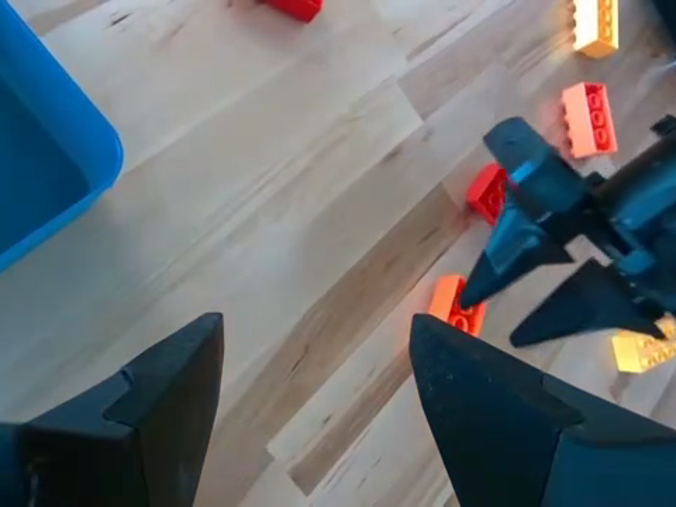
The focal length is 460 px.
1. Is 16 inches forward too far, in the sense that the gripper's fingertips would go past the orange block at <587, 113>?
Yes.
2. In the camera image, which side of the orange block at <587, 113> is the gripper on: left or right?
left
